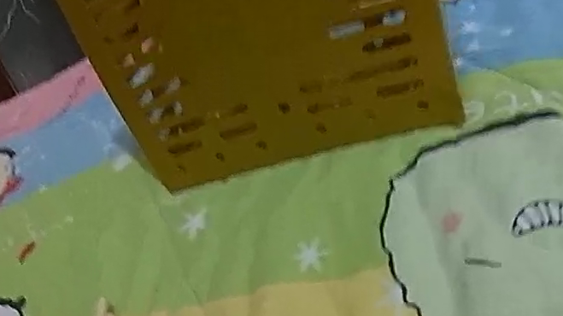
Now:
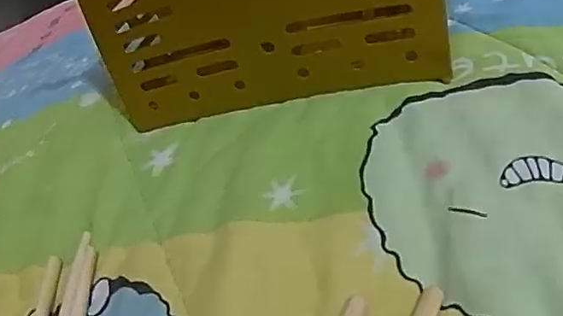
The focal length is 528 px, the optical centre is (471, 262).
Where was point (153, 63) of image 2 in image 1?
[177, 130]
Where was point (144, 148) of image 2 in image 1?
[178, 211]
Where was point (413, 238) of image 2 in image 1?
[432, 291]
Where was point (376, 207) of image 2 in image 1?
[396, 263]
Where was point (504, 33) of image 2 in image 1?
[513, 69]
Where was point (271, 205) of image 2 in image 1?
[300, 266]
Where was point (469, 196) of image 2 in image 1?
[483, 247]
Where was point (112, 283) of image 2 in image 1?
out of view
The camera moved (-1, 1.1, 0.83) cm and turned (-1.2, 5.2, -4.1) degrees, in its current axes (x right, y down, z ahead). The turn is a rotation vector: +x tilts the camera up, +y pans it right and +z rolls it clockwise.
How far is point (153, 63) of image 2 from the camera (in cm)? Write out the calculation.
Match in image 1: (177, 130)
Lens distortion: too large to triangulate
Depth by eye: about 18.1 cm
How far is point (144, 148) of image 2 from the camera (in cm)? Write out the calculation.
Match in image 1: (178, 211)
Lens distortion: too large to triangulate
Depth by eye: about 19.2 cm
